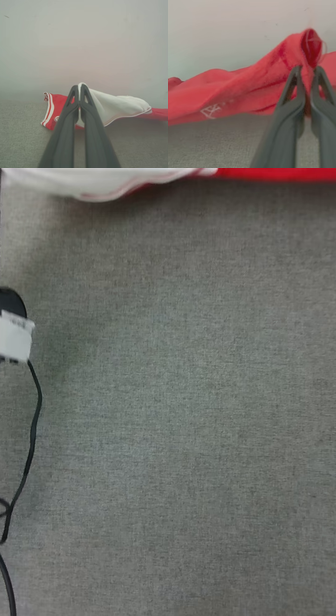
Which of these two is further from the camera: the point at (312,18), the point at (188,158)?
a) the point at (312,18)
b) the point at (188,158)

a

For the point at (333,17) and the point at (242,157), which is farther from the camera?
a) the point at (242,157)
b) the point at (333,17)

b

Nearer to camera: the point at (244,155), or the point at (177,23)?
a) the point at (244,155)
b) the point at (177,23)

a

